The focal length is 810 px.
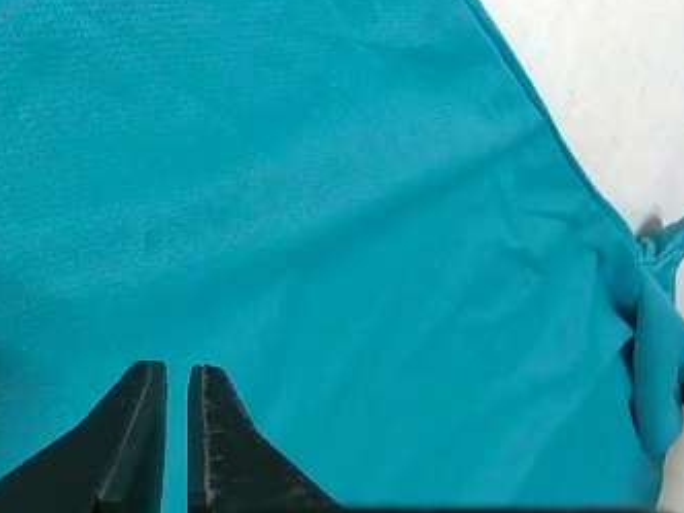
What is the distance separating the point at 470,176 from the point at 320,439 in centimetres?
11.1

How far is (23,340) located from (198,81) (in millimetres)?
76

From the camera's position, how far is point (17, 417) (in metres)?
0.175

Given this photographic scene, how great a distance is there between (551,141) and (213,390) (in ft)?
0.819

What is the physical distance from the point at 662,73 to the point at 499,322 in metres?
0.158

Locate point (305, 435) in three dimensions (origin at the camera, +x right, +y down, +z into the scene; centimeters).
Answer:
(-1.2, 5.8, 26.1)

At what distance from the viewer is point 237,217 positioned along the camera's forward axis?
21.9 centimetres

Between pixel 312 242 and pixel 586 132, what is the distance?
175 mm

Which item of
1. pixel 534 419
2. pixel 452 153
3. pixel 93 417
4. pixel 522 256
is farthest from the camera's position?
pixel 534 419

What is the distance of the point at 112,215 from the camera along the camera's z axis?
0.611 ft

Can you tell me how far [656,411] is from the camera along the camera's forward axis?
0.509 meters

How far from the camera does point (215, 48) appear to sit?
0.201 metres

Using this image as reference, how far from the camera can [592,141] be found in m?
0.377

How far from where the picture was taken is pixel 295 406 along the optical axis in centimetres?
25.4

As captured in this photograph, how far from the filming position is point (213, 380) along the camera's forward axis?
131 mm

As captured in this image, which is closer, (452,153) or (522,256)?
(452,153)

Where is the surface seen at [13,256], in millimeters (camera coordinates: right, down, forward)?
(-71, 0, 167)

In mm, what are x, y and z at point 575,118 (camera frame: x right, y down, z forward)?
(95, -57, 360)

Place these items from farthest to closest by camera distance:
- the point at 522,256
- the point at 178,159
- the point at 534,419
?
1. the point at 534,419
2. the point at 522,256
3. the point at 178,159

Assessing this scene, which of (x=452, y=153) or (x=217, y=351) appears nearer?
(x=217, y=351)

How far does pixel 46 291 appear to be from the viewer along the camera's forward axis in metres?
0.175

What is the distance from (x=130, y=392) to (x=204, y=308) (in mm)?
94
